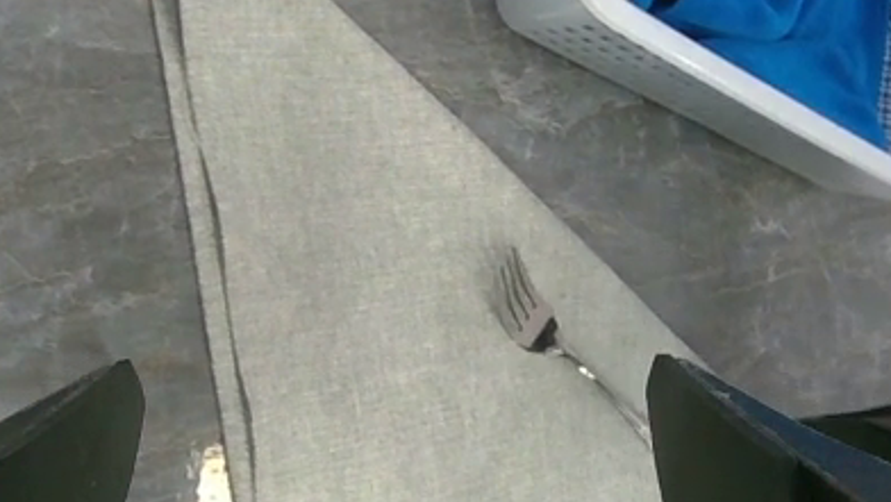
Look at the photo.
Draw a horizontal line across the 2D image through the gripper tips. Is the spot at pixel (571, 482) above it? no
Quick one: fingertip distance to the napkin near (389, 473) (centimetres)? 25.6
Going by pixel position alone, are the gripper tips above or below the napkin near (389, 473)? above
